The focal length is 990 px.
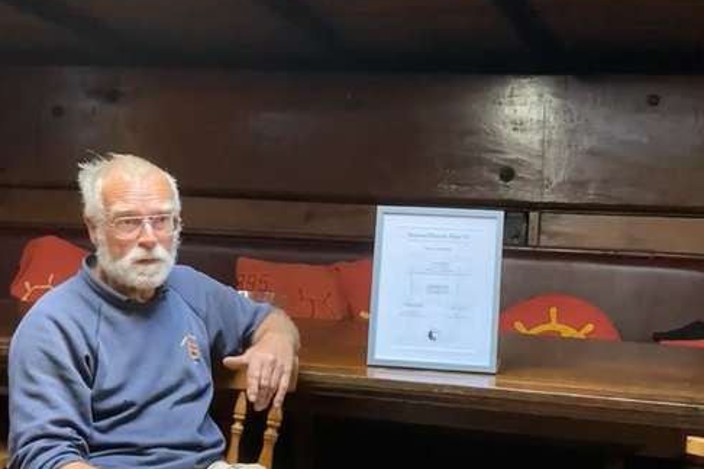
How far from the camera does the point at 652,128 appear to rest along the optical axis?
12.7 feet

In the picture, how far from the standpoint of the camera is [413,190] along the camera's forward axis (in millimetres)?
4126

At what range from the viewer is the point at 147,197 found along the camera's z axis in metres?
2.12

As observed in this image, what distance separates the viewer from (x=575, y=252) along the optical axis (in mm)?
3871

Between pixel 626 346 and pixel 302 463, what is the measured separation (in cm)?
93

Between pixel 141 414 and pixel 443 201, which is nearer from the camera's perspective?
pixel 141 414

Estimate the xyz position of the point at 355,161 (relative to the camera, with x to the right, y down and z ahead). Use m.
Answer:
(0.02, -0.31, 4.18)

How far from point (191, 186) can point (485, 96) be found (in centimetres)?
135

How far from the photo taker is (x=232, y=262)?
4140mm

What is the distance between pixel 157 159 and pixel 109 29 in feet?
2.13

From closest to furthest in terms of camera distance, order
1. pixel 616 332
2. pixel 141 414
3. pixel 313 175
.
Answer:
pixel 141 414, pixel 616 332, pixel 313 175

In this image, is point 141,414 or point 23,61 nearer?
point 141,414

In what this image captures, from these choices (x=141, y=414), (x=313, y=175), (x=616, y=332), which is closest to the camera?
(x=141, y=414)

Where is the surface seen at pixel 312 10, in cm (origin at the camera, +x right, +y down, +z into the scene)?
(-14, -79, 350)

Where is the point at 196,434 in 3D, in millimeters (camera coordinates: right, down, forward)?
(-330, 425, 2104)

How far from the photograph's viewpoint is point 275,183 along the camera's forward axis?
4.29 meters

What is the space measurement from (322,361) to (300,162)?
2.09m

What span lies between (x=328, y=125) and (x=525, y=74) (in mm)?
856

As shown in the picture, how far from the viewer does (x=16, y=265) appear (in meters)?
4.35

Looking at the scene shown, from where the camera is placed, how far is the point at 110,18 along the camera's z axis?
3.84 meters

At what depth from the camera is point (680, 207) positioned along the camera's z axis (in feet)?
12.7

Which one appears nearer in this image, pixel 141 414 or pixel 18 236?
pixel 141 414

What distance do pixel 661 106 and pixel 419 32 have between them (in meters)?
1.01
